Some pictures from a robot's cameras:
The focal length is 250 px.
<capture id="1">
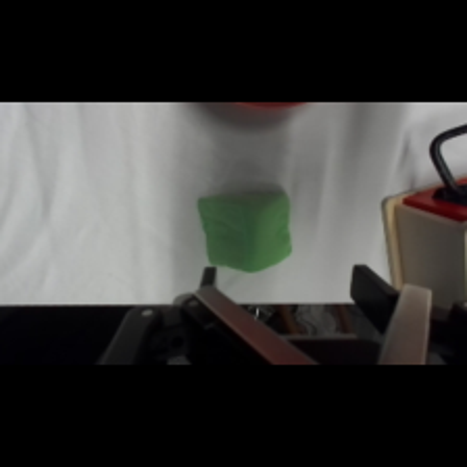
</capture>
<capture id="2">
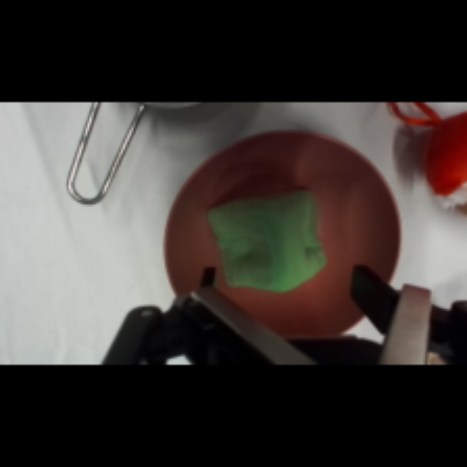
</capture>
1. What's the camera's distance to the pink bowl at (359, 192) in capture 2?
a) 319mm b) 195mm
b
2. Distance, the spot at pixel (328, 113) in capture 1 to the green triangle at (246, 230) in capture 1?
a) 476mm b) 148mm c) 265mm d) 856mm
b
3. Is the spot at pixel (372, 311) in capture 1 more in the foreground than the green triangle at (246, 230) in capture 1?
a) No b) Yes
b
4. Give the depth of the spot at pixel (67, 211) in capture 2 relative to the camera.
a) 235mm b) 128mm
a
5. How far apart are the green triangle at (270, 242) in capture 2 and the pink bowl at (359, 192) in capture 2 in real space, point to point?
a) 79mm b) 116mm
a
